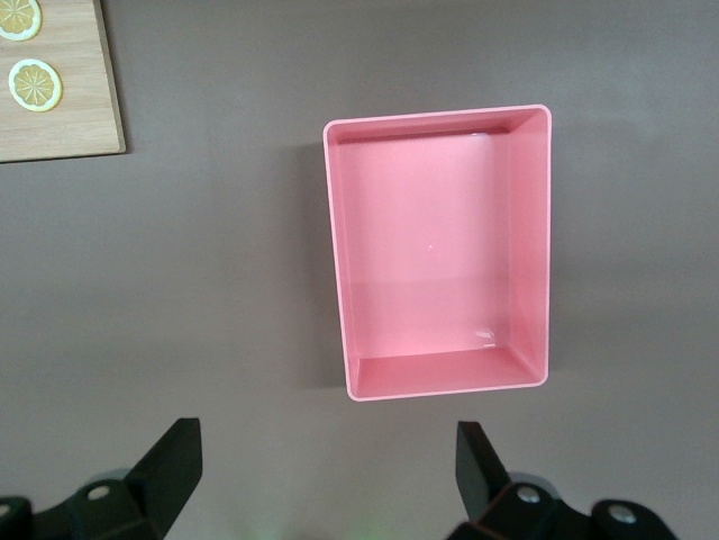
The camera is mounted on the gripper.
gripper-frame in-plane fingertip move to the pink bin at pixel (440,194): Right 11.7 cm, up 11.3 cm
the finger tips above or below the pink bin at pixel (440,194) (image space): Below
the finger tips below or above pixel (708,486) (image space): Above
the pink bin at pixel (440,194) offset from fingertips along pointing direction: 41.6 cm
